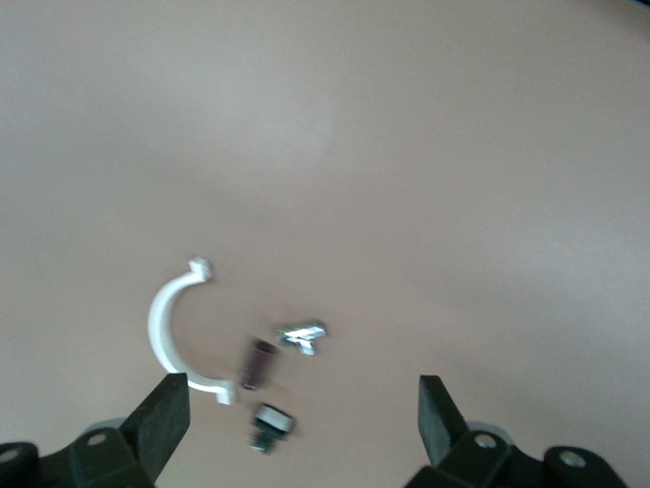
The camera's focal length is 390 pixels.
depth to the white arc clamp at (168, 329) (centimetres) ... 55.4
the black switch at (269, 425) camera distance (centimetres) ... 51.5
camera-to-spot at (366, 72) distance (centimetres) ... 46.7
the black switch at (269, 425) / the spot at (624, 395) distance (centimetres) ... 43.4
